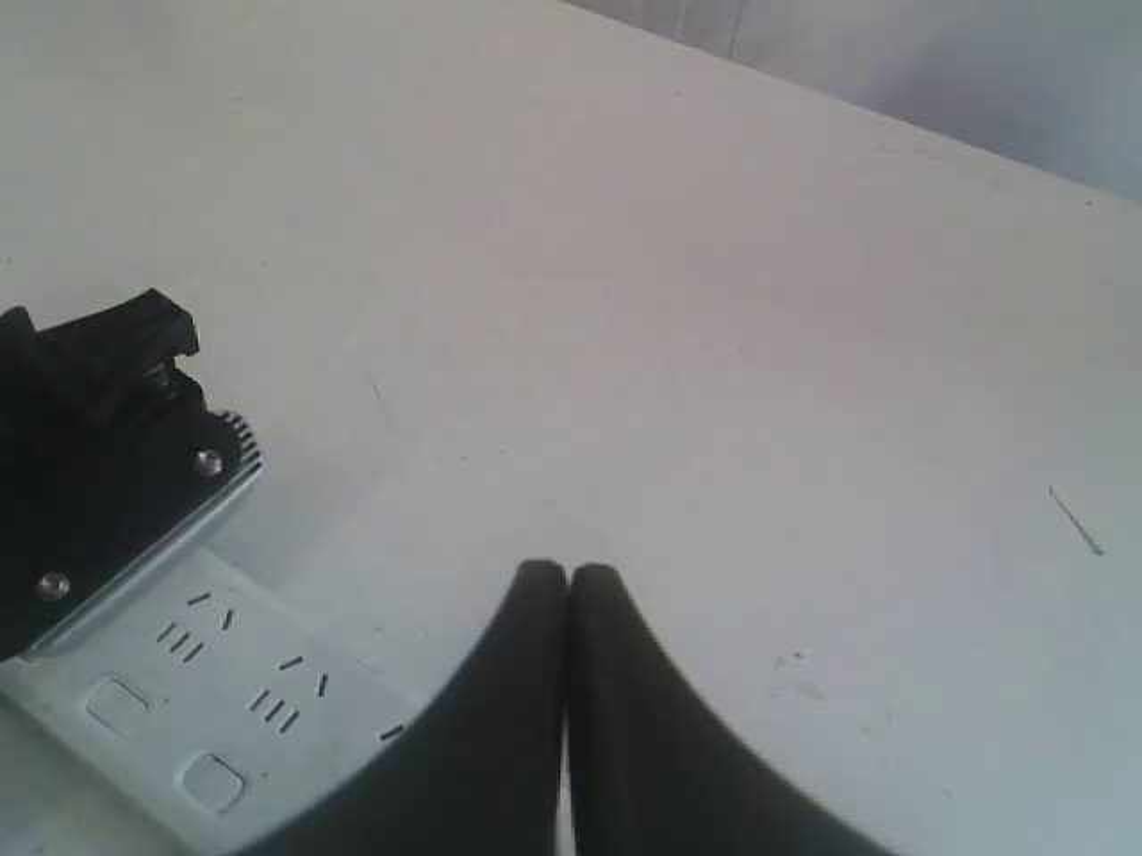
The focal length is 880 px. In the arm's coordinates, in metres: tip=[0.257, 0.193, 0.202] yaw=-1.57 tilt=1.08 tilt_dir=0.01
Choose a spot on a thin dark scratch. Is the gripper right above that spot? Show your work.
Thin dark scratch: pixel (1060, 503)
Where the gripper would land: below the image
Offset right in the image: about 0.198 m
Offset up in the image: about 0.146 m
Image right, in the arm's axes = (cos(yaw), sin(yaw)) = (cos(-1.57), sin(-1.57)) = (0.001, -1.000)
Image up, in the arm's axes = (-sin(yaw), cos(yaw)) = (1.000, 0.001)
Move = offset right * image right + offset up * image up = 0.198 * (0.001, -1.000) + 0.146 * (1.000, 0.001) = (0.146, -0.198) m
Target = tip + move = (0.257, 0.193) + (0.146, -0.198) = (0.403, -0.005) m
Distance to move = sqrt(0.146^2 + (-0.198)^2) = 0.246 m
Lined up (within 0.02 m)? 0.246 >= 0.02, so no
